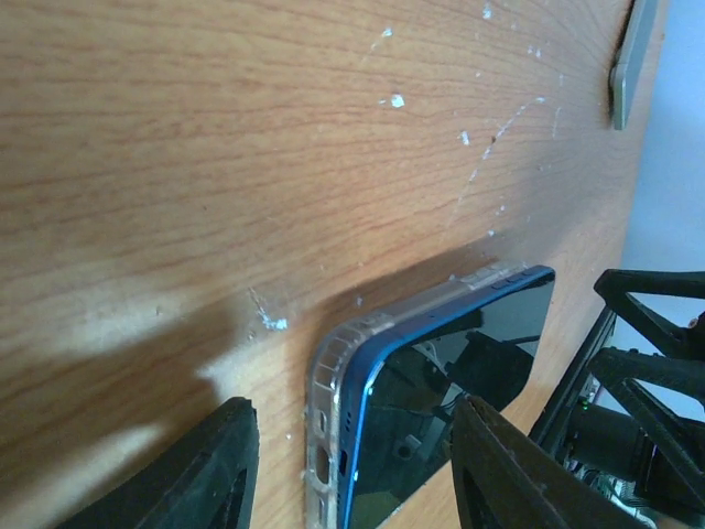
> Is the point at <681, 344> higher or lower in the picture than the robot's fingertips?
Higher.
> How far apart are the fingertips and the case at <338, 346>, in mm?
~26 mm.
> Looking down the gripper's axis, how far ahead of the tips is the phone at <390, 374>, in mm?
~22 mm.
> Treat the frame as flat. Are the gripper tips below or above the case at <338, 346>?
Below.
